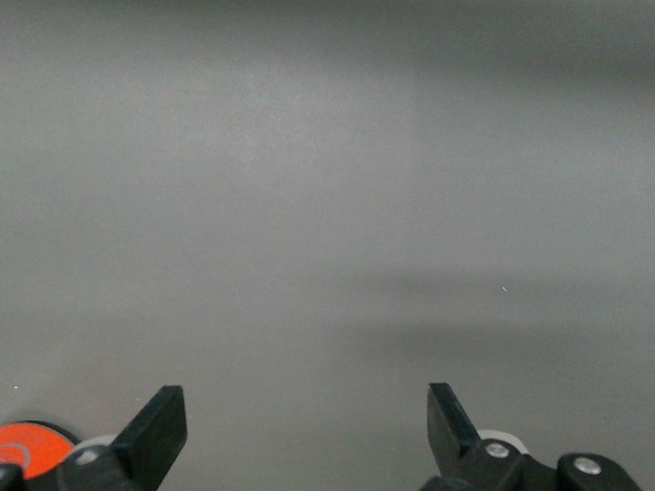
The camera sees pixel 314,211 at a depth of 55.5 cm.
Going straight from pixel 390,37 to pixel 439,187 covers 19.7 cm.
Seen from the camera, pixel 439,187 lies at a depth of 54.1 cm.
